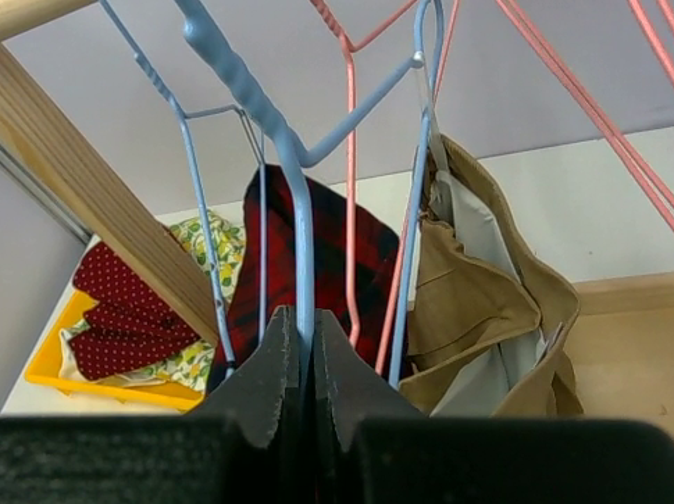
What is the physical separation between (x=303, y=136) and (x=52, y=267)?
0.608 meters

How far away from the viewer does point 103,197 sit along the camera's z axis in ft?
1.352

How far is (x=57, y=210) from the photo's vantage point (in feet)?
3.596

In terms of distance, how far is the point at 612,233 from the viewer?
0.716m

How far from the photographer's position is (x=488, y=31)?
71.1 cm

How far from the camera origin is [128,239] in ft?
1.422

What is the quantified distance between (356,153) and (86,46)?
0.448 m

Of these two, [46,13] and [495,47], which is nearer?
[46,13]

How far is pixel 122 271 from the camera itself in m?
0.787

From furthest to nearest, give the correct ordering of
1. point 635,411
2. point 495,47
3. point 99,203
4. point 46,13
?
point 495,47, point 635,411, point 99,203, point 46,13

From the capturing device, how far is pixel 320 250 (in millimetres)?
494

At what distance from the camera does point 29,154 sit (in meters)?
0.354

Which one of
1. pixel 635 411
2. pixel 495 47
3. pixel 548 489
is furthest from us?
pixel 495 47

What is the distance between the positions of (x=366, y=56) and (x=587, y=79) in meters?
0.303

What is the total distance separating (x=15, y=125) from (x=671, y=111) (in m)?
0.812

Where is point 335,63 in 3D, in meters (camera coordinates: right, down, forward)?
(-0.002, -0.270, 0.775)

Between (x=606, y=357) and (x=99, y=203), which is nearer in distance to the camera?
(x=99, y=203)

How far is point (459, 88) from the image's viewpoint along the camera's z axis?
0.784 meters

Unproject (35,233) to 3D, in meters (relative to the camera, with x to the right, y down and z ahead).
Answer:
(-0.605, -0.036, 1.061)

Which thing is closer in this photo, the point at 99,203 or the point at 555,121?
the point at 99,203

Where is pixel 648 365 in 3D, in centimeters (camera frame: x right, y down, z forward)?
(33.1, 12.1, 59.0)

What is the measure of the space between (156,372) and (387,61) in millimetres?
561

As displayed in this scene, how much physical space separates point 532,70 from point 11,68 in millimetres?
640
